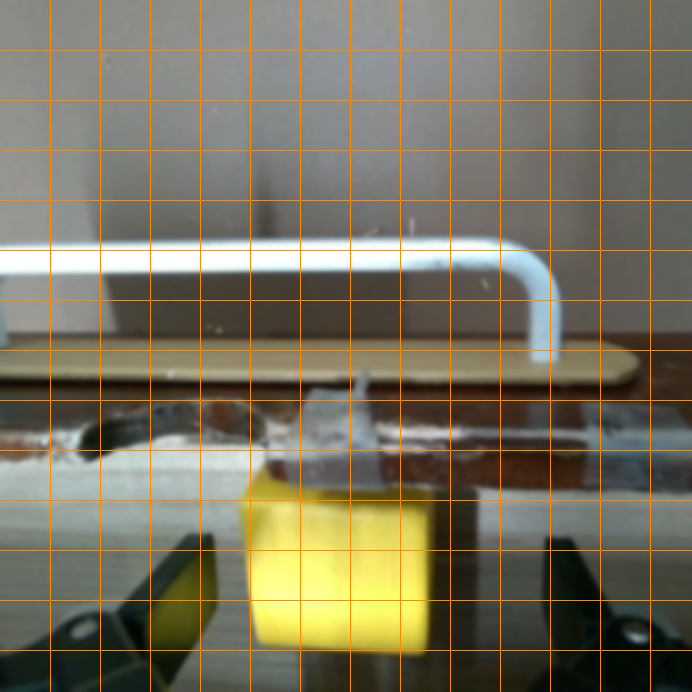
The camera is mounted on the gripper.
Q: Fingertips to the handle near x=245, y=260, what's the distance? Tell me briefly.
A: 0.09 m away.
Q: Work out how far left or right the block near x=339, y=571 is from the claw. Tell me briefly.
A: Looks like 0.01 m left.
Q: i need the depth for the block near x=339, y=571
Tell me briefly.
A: Depth: 0.14 m.
